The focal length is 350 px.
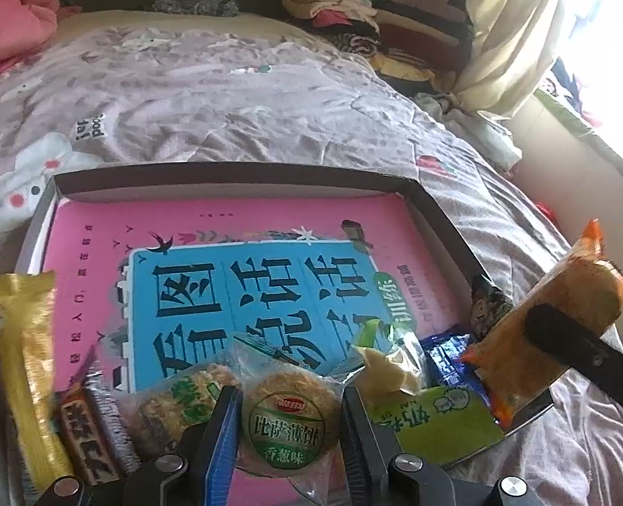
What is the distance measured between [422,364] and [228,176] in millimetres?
185

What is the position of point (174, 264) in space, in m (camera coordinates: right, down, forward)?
(-0.084, 0.006, 0.204)

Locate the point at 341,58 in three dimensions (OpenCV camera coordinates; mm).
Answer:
(86, -535, 850)

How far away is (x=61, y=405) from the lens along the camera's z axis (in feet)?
0.34

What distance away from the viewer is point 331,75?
2.303ft

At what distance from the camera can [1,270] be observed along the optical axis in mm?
154

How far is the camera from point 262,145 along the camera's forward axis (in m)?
0.36

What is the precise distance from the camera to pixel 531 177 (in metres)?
1.46

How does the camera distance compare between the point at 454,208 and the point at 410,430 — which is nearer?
the point at 410,430

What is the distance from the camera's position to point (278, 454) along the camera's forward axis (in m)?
0.10

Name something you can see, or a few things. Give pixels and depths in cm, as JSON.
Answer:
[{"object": "yellow bar", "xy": [28, 367], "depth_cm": 9.9}, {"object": "dark shallow tray", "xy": [238, 172], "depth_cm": 25.4}, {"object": "biscuit packet", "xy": [178, 406], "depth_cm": 11.9}, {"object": "brown bar", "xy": [90, 438], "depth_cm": 9.9}, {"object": "round cracker packet", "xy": [290, 421], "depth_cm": 10.2}, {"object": "green packet", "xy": [437, 421], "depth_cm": 13.8}]

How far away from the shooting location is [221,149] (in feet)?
1.08

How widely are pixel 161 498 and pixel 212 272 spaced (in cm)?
15.9

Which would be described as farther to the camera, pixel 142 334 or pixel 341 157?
pixel 341 157

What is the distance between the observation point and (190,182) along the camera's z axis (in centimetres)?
24.4

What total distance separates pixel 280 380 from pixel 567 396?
271 mm

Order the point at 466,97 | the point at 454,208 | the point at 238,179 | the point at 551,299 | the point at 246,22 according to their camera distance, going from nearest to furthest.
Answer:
the point at 551,299 < the point at 238,179 < the point at 454,208 < the point at 246,22 < the point at 466,97

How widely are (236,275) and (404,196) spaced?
0.569 feet
